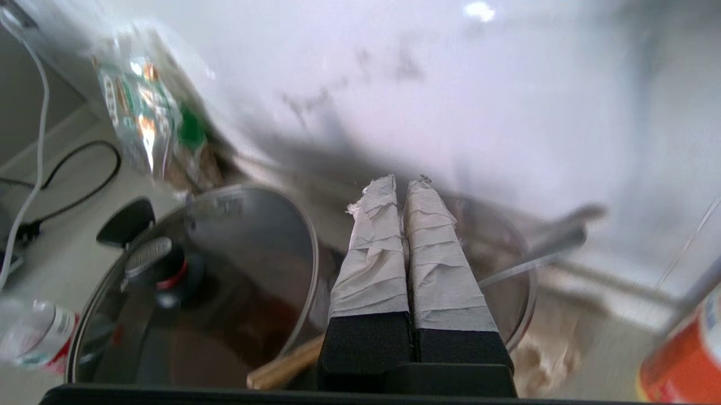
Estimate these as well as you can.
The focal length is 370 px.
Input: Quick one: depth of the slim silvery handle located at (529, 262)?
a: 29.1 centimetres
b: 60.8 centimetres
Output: a: 29.1 centimetres
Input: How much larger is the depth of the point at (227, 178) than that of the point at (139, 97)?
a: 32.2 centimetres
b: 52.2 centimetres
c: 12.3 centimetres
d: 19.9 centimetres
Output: c: 12.3 centimetres
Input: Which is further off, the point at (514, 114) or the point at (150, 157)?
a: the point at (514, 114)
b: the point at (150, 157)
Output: b: the point at (150, 157)
